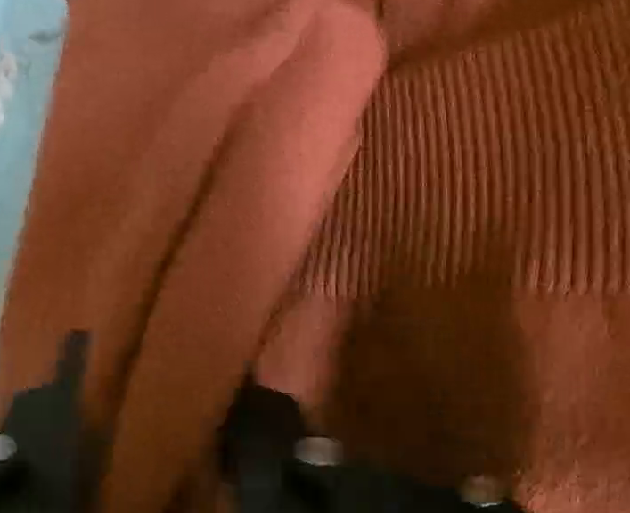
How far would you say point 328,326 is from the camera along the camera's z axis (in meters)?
0.140

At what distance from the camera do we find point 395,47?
0.136 metres

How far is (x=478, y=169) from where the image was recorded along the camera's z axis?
0.126 m

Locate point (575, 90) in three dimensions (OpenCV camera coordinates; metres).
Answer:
(0.061, -0.034, 0.110)

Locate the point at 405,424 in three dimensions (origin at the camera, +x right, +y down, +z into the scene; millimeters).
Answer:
(23, 39, 126)

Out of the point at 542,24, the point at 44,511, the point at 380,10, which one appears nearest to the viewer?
the point at 44,511

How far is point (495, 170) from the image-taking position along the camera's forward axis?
0.403 feet

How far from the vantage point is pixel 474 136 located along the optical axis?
126 millimetres

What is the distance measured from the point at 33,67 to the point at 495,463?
1.071 ft

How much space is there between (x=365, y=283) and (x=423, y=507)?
6.6 centimetres

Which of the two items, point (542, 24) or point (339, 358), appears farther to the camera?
point (339, 358)

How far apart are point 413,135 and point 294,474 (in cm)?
8.6

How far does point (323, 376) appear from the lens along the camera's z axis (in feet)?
0.452

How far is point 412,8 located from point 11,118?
0.286m

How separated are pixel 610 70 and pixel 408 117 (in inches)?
2.12

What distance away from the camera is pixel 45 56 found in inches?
11.20

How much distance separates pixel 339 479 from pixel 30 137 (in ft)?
0.944

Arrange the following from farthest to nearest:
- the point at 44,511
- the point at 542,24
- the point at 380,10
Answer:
the point at 380,10 → the point at 542,24 → the point at 44,511

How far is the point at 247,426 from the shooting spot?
0.097m

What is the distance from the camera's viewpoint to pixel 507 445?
0.364 feet

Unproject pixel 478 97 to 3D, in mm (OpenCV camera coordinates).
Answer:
(41, -36, 124)

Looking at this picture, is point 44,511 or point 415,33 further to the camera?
point 415,33
